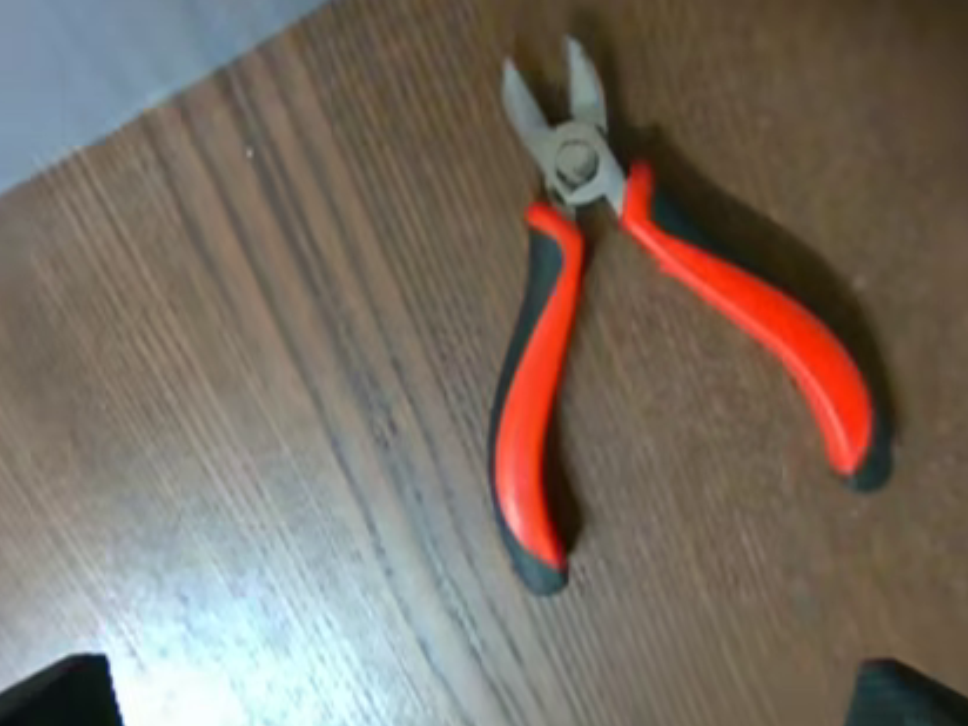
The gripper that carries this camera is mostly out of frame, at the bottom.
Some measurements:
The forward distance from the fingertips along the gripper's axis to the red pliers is 8.4 cm.
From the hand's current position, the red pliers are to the right.
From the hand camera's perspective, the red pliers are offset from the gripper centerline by 5.7 cm up.
